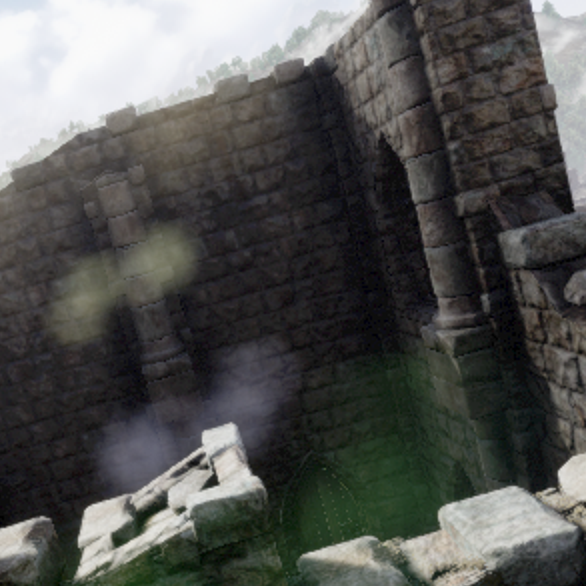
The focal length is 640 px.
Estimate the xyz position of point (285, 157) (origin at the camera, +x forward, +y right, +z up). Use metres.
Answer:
(13.46, -0.24, 2.73)

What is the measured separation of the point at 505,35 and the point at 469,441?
20.9 ft

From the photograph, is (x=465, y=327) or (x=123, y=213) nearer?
(x=465, y=327)

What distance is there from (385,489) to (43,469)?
297 inches

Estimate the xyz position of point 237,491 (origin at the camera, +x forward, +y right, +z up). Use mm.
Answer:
(3773, -335, -1185)

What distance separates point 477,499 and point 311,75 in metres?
10.1

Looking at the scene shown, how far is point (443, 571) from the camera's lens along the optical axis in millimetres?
4839

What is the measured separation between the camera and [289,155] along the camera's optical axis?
530 inches

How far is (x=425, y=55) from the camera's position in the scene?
8810 mm

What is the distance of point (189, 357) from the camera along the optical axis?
496 inches

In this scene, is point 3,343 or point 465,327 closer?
point 465,327

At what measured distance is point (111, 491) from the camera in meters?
13.3

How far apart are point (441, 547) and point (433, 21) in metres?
6.34

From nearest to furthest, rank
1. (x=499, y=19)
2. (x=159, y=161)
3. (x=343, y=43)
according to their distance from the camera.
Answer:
(x=499, y=19) → (x=343, y=43) → (x=159, y=161)

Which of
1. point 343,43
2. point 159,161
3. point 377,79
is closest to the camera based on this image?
point 377,79

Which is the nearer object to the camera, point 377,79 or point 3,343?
point 377,79

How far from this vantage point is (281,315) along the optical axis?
1373 centimetres

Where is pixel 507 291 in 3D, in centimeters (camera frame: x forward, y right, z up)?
(909, 266, -1)

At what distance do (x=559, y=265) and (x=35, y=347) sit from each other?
31.2ft

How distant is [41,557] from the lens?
409 centimetres

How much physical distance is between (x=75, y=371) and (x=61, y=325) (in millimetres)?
1032

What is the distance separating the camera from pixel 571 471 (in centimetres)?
529

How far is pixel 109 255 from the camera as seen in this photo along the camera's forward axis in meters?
12.6
